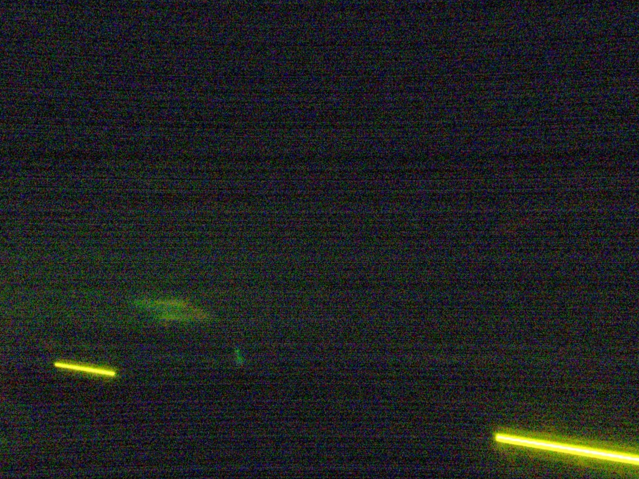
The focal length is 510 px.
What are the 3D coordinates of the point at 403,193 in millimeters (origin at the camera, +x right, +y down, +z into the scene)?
(356, -187, 2181)

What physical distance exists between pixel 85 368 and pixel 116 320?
40 cm

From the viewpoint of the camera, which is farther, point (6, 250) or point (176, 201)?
point (6, 250)

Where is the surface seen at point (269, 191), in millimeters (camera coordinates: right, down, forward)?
(-251, -230, 2557)

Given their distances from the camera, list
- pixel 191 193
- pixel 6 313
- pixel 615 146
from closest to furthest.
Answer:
pixel 615 146 < pixel 191 193 < pixel 6 313

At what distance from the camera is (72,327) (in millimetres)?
3309

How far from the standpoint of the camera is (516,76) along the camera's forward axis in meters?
1.99

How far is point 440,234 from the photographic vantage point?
2113 millimetres

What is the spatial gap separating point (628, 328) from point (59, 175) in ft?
11.1

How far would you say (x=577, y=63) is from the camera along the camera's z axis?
1.87 meters

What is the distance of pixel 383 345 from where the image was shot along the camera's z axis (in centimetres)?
219

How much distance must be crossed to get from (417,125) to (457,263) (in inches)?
22.7

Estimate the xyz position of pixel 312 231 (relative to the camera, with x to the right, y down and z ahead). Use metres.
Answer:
(-0.04, -0.03, 2.42)

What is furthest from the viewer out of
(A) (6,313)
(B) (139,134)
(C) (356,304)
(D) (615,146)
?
(A) (6,313)

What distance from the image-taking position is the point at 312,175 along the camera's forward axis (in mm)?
2428

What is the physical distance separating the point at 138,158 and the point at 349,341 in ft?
5.60

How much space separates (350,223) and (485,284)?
25.4 inches

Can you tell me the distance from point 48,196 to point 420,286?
8.87 feet

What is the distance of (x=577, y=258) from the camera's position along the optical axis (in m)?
1.86

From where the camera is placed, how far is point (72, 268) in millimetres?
3305

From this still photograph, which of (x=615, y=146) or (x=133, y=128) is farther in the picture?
(x=133, y=128)

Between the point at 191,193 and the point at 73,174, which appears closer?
the point at 191,193

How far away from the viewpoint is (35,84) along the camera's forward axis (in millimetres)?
3644
